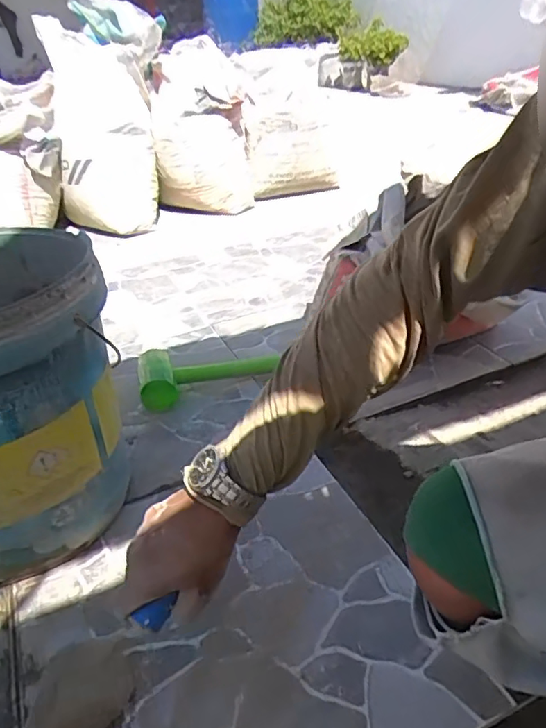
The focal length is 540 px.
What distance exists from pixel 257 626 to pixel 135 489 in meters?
0.259

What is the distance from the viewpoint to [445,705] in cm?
47.9

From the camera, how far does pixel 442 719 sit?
471 mm

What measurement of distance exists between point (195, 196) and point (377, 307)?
123.4cm

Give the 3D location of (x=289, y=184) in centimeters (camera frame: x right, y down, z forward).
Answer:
(5.0, -54.4, 162.9)

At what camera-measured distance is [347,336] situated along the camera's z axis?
1.368ft

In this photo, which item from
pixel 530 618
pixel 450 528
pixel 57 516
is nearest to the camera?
pixel 530 618

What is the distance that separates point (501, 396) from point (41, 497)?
70.1 cm

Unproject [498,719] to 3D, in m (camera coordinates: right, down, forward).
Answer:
(0.196, 0.308, 0.467)

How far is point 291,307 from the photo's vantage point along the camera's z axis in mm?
1112

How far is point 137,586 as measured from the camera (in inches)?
17.55

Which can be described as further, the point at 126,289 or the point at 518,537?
the point at 126,289

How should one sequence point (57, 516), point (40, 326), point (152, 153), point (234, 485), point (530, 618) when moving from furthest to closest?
point (152, 153) > point (57, 516) > point (40, 326) > point (234, 485) > point (530, 618)

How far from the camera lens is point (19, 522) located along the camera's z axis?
0.565 metres

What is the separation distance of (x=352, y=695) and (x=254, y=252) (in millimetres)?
1028

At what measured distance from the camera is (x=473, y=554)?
0.367m

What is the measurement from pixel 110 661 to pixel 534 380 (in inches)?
29.94

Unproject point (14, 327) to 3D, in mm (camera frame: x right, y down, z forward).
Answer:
(-225, -31, 468)

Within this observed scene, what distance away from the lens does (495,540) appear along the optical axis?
1.166 feet

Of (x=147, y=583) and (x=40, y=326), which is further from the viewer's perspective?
(x=40, y=326)

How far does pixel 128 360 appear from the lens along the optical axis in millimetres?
974

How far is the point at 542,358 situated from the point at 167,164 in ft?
3.545

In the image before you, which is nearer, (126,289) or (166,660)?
(166,660)
